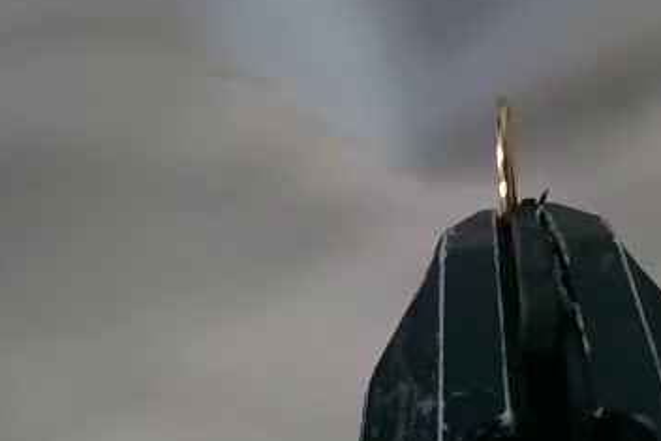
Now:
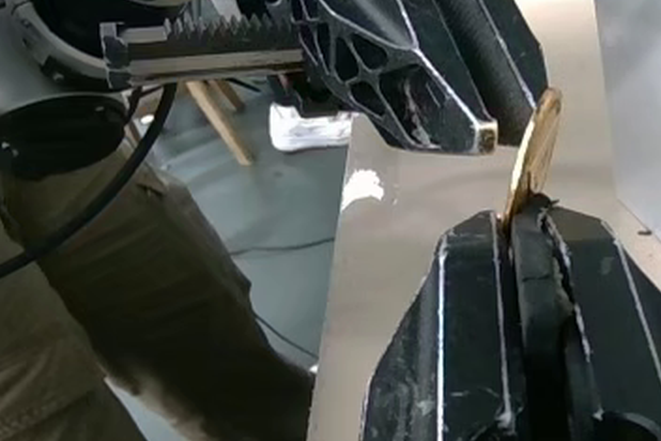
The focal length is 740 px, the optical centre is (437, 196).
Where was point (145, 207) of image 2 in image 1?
out of view
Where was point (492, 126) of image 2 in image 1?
moved
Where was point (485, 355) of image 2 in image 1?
on the gripper
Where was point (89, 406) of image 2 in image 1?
out of view
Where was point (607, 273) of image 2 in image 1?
on the gripper
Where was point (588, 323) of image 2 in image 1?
on the gripper
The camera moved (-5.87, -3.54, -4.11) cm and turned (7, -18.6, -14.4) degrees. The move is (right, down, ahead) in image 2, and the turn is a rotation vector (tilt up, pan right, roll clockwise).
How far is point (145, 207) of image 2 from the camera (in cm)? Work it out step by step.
In image 1: out of view, so can't triangulate
Depth by eye ≈ 69.5 cm
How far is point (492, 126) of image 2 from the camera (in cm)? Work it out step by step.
In image 1: it moved, so can't triangulate
Depth by eye ≈ 10.7 cm
